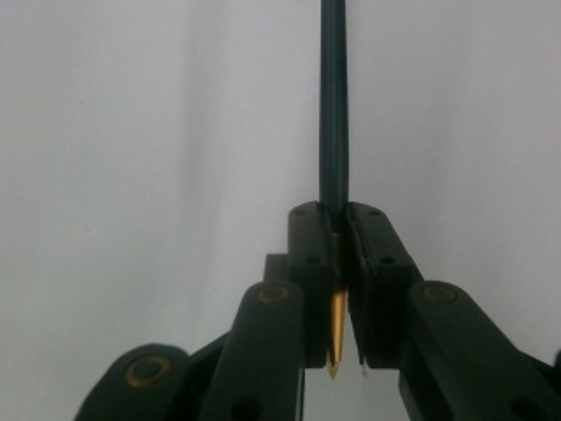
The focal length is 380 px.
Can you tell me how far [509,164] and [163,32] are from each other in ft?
0.565

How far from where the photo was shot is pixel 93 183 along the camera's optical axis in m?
0.168

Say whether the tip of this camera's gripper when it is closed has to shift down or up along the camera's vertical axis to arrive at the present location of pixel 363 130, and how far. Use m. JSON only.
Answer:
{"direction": "up", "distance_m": 0.044}

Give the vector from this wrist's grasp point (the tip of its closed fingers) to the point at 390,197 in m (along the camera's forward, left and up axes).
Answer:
(0.062, -0.037, 0.014)

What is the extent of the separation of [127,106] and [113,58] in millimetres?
22

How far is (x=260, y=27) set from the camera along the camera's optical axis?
17.2 cm

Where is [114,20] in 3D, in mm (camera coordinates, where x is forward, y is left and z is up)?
(169, 72, 83)

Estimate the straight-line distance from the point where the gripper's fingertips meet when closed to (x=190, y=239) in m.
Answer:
0.079

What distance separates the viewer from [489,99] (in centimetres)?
17.8

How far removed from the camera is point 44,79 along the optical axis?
167mm

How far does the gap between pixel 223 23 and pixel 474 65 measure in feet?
0.392

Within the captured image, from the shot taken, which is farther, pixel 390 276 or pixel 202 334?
pixel 202 334

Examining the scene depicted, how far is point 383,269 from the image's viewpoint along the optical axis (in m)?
0.071

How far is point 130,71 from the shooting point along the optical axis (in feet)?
0.556

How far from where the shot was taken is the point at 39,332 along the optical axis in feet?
0.548

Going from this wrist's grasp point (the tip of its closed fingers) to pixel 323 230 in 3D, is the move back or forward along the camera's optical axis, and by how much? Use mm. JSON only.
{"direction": "back", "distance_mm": 29}

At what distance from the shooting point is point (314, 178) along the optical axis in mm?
174

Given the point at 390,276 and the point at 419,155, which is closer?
the point at 390,276

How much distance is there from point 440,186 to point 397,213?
0.082 feet

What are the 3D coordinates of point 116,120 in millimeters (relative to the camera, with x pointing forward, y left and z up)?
(169, 71, 39)

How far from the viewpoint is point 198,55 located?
171 mm

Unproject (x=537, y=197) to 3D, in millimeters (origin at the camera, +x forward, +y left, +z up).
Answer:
(180, -126, 6)

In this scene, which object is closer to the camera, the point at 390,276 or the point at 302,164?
the point at 390,276

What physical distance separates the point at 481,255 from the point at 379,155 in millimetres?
69
